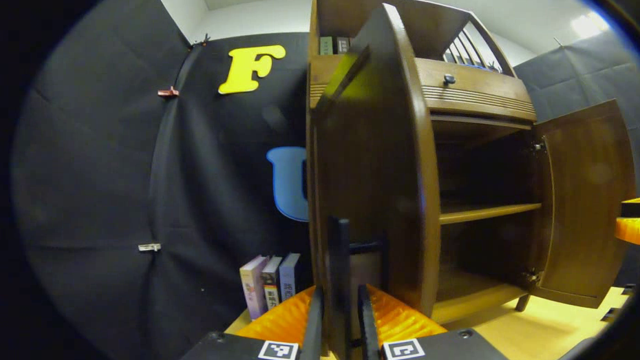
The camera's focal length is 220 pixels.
From this vantage point, how far off is the spot at (x=249, y=231)? (Unit: cm) Format: JSON
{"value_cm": 76.6}
Depth comparison between the spot at (x=408, y=25) and the spot at (x=343, y=283): which is farther? Format: JSON
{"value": "spot at (x=408, y=25)"}
Tell me: the spot at (x=271, y=122) or the spot at (x=299, y=280), which is nearer the camera? Format: JSON
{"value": "spot at (x=299, y=280)"}
